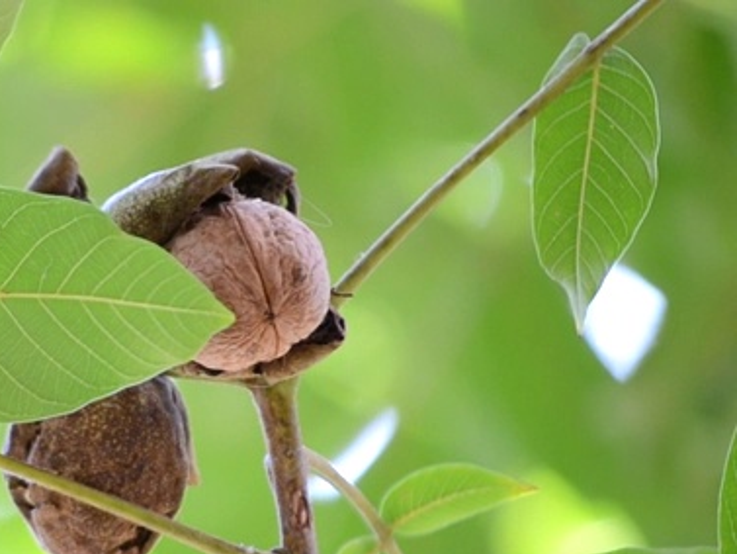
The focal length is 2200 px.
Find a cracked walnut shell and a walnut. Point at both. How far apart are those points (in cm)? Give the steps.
Cracked walnut shell: pixel (257, 278), depth ≈ 43.6 cm
Walnut: pixel (110, 464), depth ≈ 46.3 cm
Difference across the image ≈ 4.8 cm
Depth difference = 46.3 − 43.6 = 2.7 cm
Total distance = √(difference across the image² + depth difference²) = √(4.8² + 2.7²) = 5.5 cm
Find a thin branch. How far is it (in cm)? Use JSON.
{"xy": [120, 509], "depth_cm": 43.4}
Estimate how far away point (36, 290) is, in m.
0.370
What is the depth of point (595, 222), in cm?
47.6
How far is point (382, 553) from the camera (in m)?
0.526
